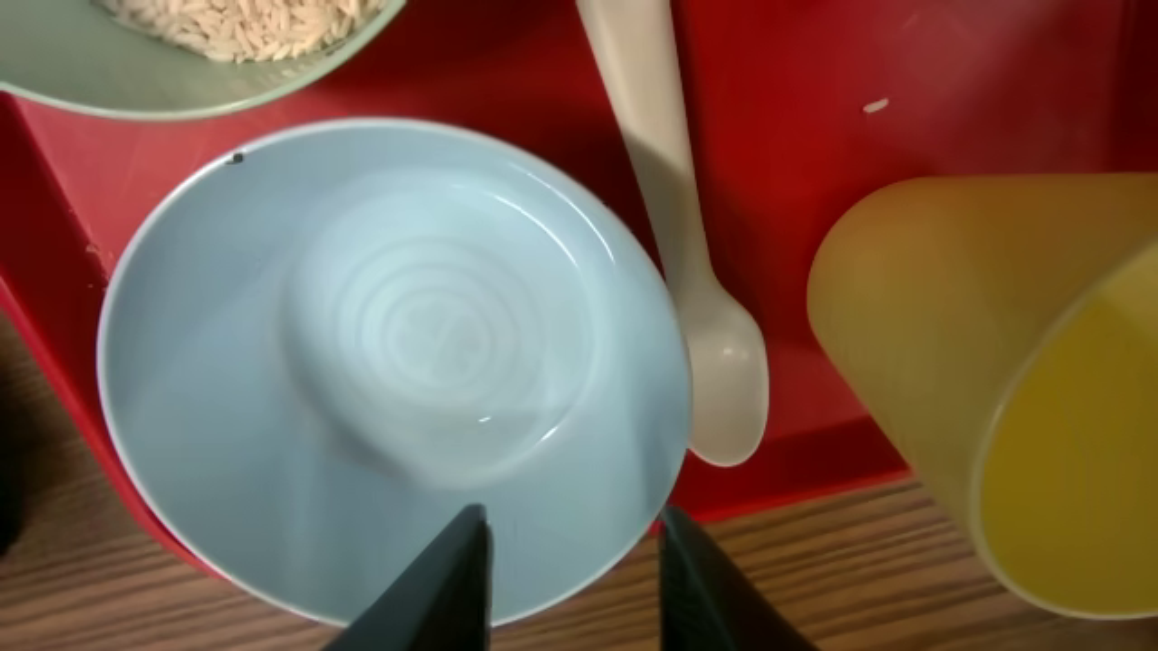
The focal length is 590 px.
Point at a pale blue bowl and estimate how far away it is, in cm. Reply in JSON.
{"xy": [400, 362], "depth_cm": 16.6}
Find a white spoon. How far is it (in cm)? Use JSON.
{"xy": [684, 235], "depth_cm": 14.9}
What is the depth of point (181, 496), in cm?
13.1
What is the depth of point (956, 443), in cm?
9.0
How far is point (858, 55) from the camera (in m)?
0.14
